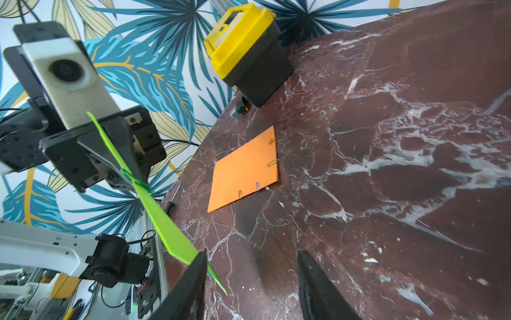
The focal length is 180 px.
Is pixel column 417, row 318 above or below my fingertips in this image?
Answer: below
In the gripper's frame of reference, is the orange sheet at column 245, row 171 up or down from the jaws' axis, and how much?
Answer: 0.128 m down
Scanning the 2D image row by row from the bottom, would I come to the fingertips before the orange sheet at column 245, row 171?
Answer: yes
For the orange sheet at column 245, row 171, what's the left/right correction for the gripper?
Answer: 0.015 m to the left
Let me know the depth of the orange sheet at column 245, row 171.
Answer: 0.422 m
